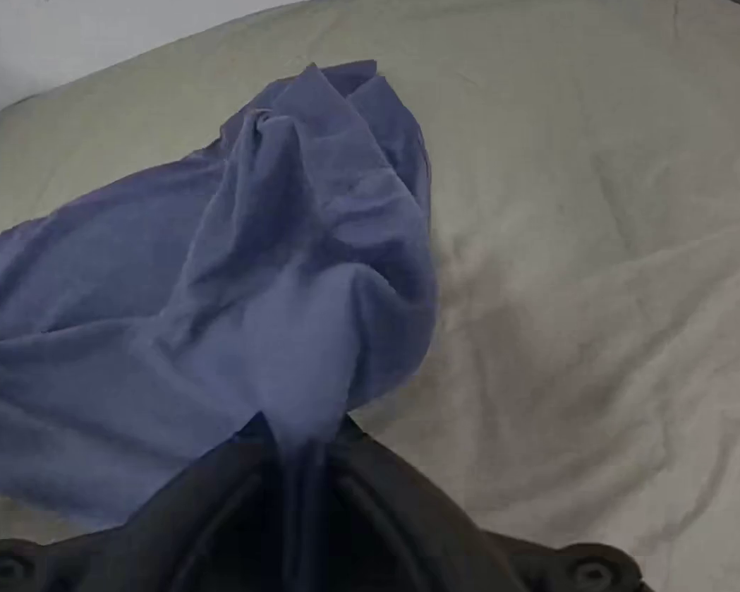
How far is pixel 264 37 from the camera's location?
1.859 feet

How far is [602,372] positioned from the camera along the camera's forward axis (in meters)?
0.199

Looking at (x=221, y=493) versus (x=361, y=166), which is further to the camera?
(x=361, y=166)

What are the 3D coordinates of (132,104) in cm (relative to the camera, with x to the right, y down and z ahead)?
(-37.7, -30.4, 51.4)

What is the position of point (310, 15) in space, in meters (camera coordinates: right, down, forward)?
(-0.092, -0.498, 0.592)

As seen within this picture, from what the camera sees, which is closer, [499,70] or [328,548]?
[328,548]

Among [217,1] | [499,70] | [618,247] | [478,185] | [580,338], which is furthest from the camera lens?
[217,1]

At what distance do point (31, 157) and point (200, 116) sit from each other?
1.289 ft

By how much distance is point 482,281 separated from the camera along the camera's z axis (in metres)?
0.242

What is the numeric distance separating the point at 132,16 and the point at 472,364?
1.096m

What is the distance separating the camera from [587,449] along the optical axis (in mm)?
182

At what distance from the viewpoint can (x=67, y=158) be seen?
17.86 inches

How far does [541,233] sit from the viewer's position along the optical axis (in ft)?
0.826

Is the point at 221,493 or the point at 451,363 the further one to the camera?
the point at 451,363

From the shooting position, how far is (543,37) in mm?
401

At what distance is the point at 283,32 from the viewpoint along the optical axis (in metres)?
0.560

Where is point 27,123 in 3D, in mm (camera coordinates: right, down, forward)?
(-804, -390, 643)

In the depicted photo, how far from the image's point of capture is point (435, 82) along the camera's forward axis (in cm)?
37.4

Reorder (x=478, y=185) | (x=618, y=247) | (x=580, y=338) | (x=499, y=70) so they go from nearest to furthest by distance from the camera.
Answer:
(x=580, y=338) < (x=618, y=247) < (x=478, y=185) < (x=499, y=70)

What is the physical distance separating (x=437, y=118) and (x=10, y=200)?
612mm

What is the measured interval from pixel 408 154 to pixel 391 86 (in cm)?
13.7

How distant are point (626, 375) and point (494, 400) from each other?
0.078m

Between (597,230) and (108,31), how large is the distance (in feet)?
3.831
